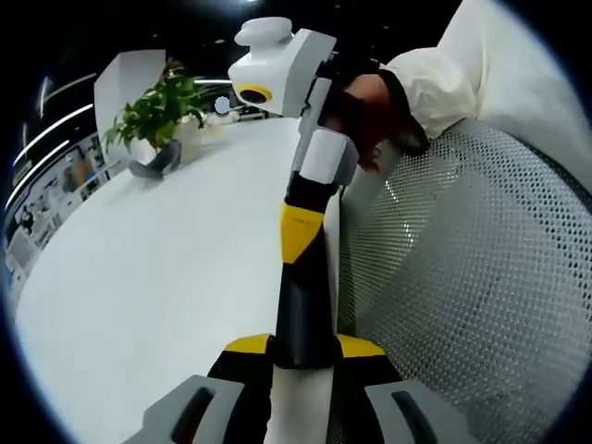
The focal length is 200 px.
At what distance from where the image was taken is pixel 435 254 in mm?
120

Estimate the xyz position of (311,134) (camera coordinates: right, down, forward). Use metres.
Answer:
(0.003, -0.057, 0.098)

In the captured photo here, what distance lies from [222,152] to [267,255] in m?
0.480

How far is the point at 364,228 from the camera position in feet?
0.643

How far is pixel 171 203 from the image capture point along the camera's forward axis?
28.1cm

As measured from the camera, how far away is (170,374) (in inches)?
3.55

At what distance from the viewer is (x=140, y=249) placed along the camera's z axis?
193mm

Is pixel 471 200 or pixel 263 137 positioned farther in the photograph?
pixel 263 137

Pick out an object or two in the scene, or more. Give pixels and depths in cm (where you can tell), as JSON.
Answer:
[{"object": "white sleeve", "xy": [481, 65]}, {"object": "counter", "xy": [139, 277]}, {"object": "mesh chair", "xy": [481, 277]}, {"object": "potted plant", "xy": [157, 116]}, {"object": "remote control", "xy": [301, 314], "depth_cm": 10.9}]

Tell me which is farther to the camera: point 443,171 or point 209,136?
point 209,136

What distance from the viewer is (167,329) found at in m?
0.119

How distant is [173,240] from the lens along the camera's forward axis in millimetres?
206

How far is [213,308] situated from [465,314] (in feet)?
0.597

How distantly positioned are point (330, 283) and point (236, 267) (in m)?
0.087

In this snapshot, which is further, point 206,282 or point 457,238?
point 206,282

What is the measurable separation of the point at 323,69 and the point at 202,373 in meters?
0.213

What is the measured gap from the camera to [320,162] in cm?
10.0

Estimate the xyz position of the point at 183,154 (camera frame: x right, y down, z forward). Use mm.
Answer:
(-372, -252, 471)
